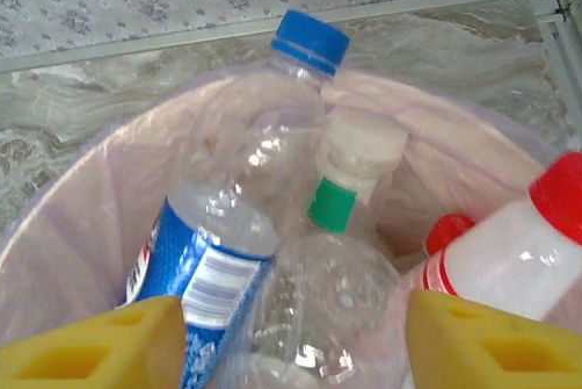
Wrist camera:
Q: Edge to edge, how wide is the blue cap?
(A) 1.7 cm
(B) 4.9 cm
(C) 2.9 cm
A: (A) 1.7 cm
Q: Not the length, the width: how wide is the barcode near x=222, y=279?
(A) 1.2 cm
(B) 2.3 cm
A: (B) 2.3 cm
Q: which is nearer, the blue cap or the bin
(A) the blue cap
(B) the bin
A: (A) the blue cap
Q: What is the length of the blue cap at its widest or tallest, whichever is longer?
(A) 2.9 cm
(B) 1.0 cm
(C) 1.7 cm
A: (A) 2.9 cm
